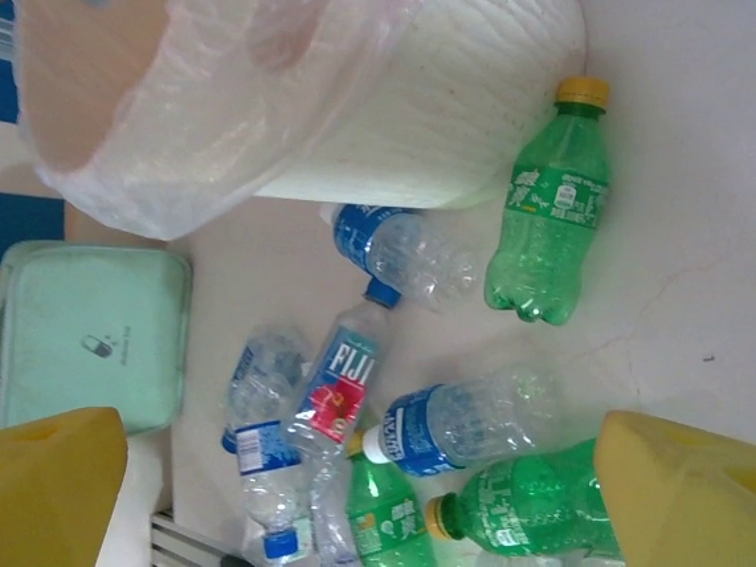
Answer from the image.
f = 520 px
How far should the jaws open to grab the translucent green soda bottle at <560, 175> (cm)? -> 5.7 cm
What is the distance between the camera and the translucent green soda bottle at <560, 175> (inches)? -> 12.6 in
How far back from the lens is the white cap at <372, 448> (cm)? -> 42.8 cm
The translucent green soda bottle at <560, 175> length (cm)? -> 15.9 cm
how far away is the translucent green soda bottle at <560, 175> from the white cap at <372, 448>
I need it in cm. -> 26.1 cm
